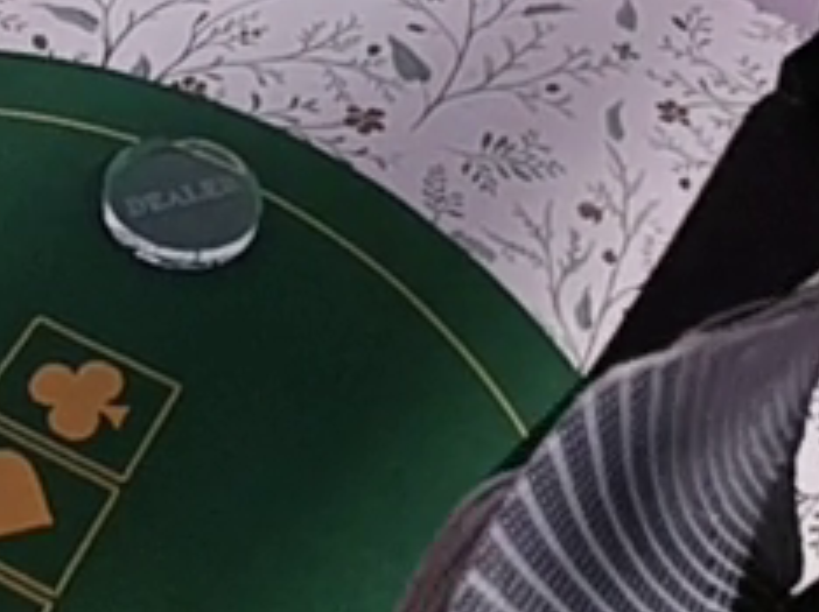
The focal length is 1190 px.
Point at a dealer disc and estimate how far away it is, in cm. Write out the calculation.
Pixel: (183, 204)
Opposite edges: (103, 204), (260, 204)
Size in pixels = 260 - 103 = 157 px
Physical size ≈ 5.9 cm
Distance from the camera = focal length * physical size / size in pixels = 1190 * 5.9 / 157 = 44.7 cm
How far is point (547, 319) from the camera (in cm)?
46.0
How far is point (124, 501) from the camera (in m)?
0.35
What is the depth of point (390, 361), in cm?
41.8
